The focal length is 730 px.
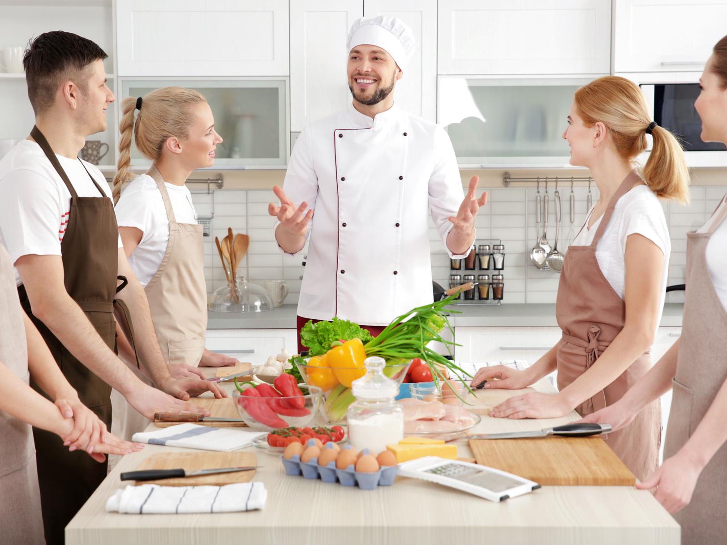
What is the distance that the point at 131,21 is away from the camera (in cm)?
340

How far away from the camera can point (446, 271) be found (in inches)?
156

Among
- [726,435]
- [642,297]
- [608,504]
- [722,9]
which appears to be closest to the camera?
[608,504]

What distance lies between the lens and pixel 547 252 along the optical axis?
12.9 ft

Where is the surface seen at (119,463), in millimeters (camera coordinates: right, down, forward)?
(-408, 320, 1208)

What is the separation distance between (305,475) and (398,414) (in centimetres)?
18

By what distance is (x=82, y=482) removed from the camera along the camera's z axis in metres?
1.69

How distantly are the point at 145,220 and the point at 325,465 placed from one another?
130 centimetres

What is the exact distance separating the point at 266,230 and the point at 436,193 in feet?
5.26

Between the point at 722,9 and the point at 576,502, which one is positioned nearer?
the point at 576,502

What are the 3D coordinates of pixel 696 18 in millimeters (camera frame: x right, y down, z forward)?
(1546, -1179, 3446)

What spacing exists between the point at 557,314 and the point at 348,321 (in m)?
0.77

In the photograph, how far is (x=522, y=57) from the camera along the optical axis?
11.4 feet

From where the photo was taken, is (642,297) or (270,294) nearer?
(642,297)

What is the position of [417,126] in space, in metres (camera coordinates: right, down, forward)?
(0.19, -0.50, 2.53)

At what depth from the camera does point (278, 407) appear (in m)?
1.33

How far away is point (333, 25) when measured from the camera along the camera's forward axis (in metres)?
3.44

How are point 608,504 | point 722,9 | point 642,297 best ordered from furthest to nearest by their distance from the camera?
point 722,9 → point 642,297 → point 608,504

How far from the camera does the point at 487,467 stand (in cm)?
115

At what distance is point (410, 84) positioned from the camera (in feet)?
11.4

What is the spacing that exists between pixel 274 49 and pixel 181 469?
2.72 meters

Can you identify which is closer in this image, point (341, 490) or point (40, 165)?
point (341, 490)

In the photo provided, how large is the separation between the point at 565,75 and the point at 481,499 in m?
2.86
